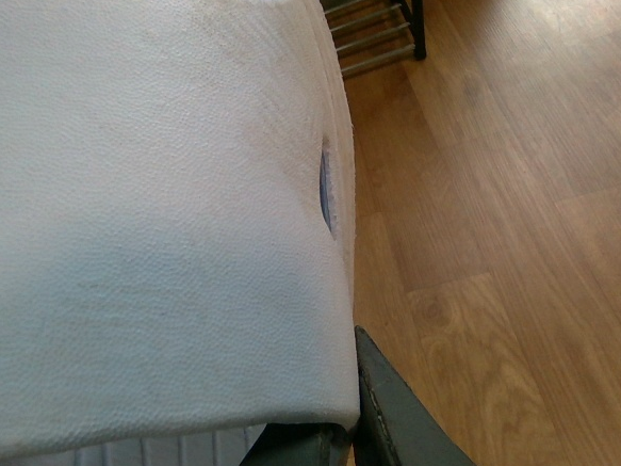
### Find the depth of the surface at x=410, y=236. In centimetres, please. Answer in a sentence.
Seen from the camera, the surface at x=410, y=236 lies at a depth of 59.4 cm.

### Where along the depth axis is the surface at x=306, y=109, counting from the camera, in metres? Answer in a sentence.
Relative to the camera, the surface at x=306, y=109 sits at a depth of 0.082 m.

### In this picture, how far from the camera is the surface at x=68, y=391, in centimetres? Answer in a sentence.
Seen from the camera, the surface at x=68, y=391 lies at a depth of 6.1 cm.

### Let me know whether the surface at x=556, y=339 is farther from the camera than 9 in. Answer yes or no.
Yes

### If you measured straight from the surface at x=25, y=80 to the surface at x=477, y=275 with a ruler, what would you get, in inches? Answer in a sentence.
Measured in 3D, the distance from the surface at x=25, y=80 to the surface at x=477, y=275 is 21.5 in.

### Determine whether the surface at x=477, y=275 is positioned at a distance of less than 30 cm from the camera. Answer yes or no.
No

